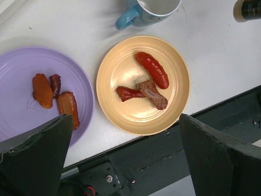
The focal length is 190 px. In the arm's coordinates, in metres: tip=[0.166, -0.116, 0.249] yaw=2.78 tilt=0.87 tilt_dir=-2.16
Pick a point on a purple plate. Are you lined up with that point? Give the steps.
Purple plate: pixel (3, 97)
Going straight down, the gripper lands at: (98, 101)
Gap right in the image ≈ -0.166 m
Gap up in the image ≈ 0.008 m
Image right, in the arm's axes = (cos(yaw), sin(yaw)) = (cos(2.78), sin(2.78)) = (-0.935, 0.354)
Image up, in the arm's axes = (-sin(yaw), cos(yaw)) = (-0.354, -0.935)
Move = gap right * image right + gap up * image up = -0.166 * (-0.935, 0.354) + 0.008 * (-0.354, -0.935) = (0.152, -0.066) m
Target = tip + move = (0.166, -0.116) + (0.152, -0.066) = (0.318, -0.182) m
Distance to move = sqrt(0.152^2 + (-0.066)^2) = 0.166 m
Lined up (within 0.02 m)? 0.166 >= 0.02, so no
